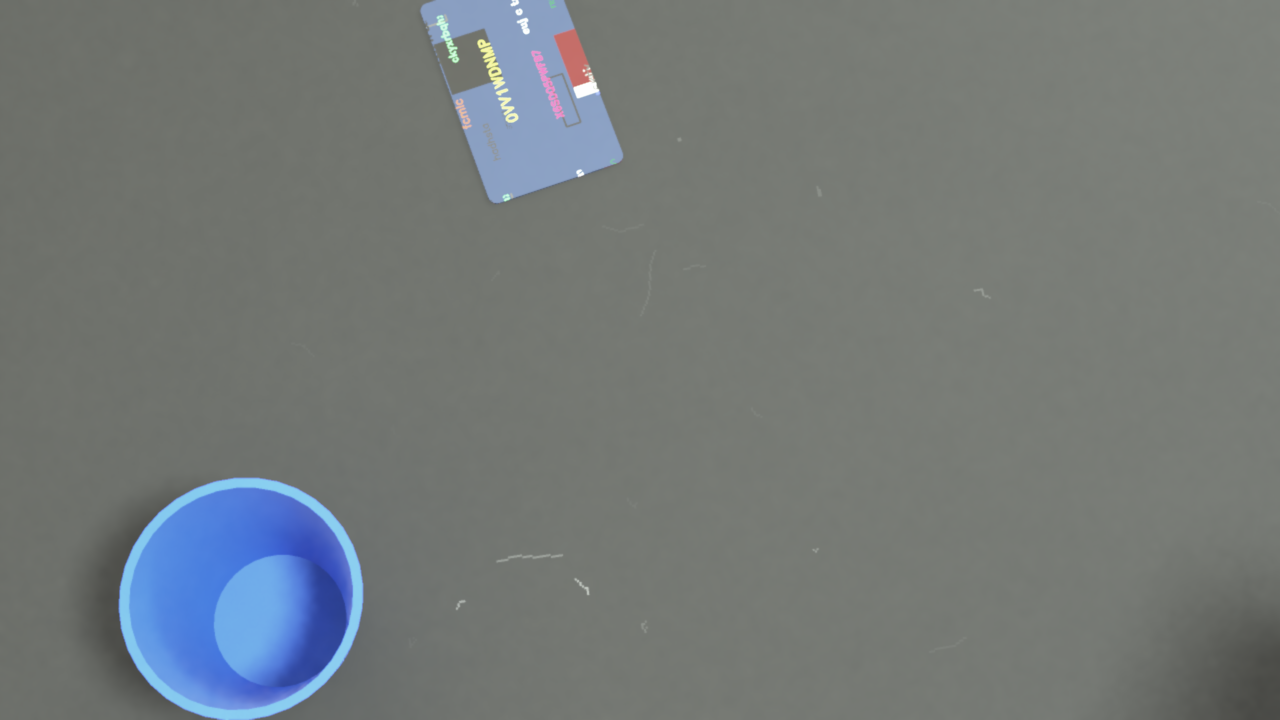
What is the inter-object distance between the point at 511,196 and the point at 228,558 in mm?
171

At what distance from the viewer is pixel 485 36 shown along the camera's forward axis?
2.291ft

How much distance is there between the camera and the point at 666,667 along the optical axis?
64.6 cm

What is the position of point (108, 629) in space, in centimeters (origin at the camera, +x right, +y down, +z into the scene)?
(-18.9, 9.6, 64.1)

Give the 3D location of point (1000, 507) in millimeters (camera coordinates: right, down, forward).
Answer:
(133, 54, 665)

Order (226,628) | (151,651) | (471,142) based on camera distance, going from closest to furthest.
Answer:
(151,651) < (226,628) < (471,142)

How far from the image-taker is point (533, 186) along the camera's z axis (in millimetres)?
685

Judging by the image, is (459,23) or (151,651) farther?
(459,23)

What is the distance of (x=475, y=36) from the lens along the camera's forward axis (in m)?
0.698

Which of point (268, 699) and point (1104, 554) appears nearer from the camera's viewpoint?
point (268, 699)

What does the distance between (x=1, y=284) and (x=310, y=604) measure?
0.167 m

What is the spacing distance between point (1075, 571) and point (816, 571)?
95 millimetres

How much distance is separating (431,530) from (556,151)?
152mm

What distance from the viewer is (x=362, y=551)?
0.651m

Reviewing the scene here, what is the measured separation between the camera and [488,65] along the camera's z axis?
2.282ft

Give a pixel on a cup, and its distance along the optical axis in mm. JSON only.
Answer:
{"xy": [241, 599], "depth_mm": 642}

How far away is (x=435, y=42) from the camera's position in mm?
697

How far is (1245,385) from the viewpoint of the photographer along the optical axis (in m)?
0.680
